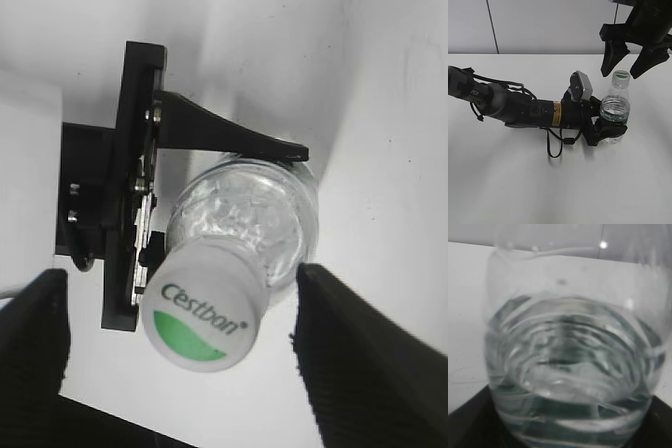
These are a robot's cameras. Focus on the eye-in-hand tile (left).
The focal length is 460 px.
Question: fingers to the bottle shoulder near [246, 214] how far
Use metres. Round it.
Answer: Approximately 0.06m.

